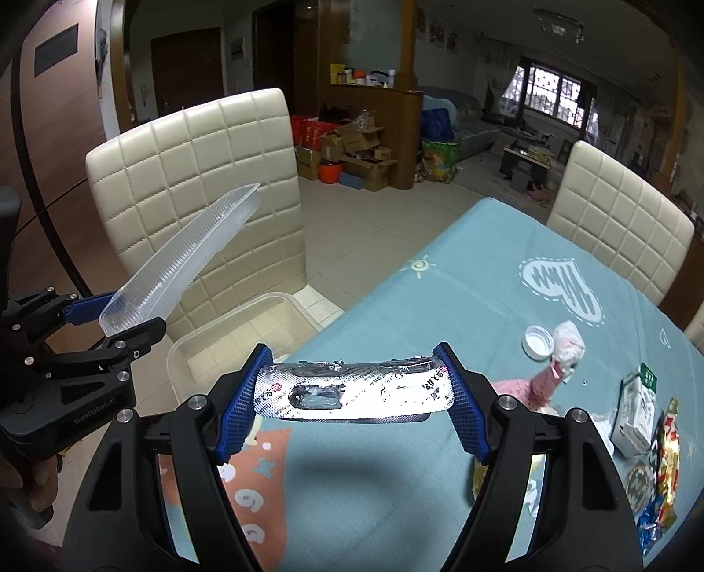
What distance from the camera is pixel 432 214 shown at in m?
1.921

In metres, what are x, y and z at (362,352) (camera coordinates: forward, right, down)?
(0.245, 0.010, 0.065)

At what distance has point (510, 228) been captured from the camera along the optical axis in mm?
416

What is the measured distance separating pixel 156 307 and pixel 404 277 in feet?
0.860

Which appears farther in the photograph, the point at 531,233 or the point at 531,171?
the point at 531,171

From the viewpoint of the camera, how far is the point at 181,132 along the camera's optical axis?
0.335m

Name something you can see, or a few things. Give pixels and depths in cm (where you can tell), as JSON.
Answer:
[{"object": "foil blister pack", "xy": [352, 391], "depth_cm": 9.1}, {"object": "white cap", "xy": [537, 342], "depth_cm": 23.7}, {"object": "clear plastic bin", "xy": [247, 334]}]

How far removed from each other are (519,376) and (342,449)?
0.182 m

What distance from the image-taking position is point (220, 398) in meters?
0.075

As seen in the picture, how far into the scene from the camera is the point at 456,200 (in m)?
2.122

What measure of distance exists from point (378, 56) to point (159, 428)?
2.710 metres

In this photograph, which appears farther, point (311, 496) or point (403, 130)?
point (403, 130)

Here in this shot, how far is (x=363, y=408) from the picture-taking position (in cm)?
8.7

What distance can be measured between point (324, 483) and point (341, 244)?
150.5cm

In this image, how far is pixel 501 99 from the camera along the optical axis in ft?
12.798

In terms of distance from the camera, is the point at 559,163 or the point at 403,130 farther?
the point at 559,163

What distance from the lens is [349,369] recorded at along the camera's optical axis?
9.8 cm

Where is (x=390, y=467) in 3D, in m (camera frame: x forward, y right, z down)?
(0.169, 0.029, 0.140)
